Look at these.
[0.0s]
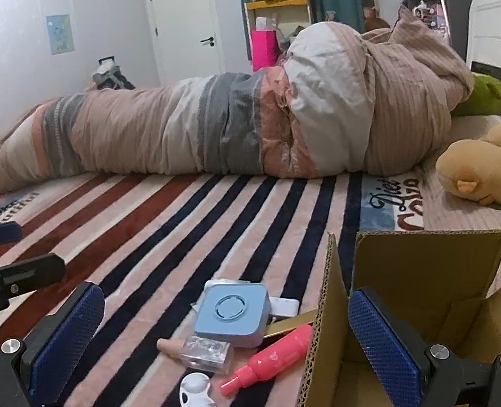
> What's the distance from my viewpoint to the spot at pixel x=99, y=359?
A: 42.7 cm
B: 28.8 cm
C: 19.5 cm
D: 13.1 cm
B
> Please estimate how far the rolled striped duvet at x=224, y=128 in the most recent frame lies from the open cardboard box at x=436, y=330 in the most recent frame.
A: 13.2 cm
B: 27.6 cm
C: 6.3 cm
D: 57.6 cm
D
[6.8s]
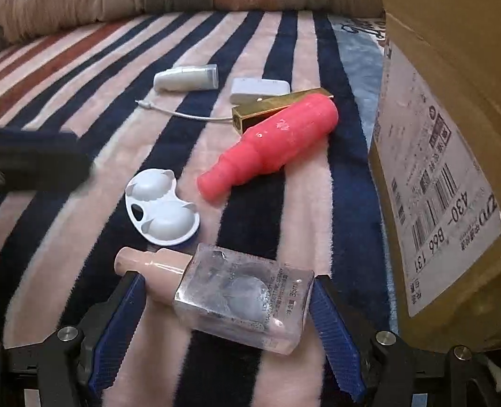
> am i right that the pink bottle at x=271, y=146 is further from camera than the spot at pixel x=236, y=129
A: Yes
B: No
B
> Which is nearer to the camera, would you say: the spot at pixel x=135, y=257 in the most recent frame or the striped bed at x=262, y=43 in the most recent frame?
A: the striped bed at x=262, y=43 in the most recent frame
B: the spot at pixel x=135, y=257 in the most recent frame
B
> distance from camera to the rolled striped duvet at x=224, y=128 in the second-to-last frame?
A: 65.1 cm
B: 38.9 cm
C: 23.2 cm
A
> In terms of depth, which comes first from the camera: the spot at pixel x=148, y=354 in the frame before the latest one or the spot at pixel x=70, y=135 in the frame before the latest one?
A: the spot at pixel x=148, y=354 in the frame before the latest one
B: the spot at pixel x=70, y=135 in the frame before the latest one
A
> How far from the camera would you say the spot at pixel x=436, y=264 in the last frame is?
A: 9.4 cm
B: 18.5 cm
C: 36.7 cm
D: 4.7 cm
A
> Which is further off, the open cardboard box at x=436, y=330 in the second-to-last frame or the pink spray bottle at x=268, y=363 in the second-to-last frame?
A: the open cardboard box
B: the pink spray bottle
B
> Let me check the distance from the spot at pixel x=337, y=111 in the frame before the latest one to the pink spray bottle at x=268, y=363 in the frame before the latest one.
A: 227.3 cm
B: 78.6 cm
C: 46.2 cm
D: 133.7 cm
C
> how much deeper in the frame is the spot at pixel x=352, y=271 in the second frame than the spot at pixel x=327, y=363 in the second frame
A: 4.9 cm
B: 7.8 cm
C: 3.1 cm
C
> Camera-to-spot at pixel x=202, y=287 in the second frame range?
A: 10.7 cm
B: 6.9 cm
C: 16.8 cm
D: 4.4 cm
A
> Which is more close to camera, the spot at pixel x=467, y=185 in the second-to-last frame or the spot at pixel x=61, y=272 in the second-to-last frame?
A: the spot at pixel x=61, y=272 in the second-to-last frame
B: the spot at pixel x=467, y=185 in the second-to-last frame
A
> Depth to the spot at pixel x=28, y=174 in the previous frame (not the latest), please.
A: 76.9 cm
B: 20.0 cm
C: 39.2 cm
A
